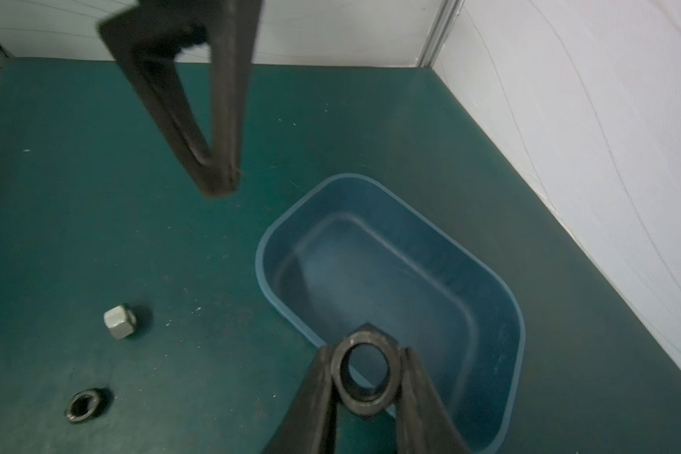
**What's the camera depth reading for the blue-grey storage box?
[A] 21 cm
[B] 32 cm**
B

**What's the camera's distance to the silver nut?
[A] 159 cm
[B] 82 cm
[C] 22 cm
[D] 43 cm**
C

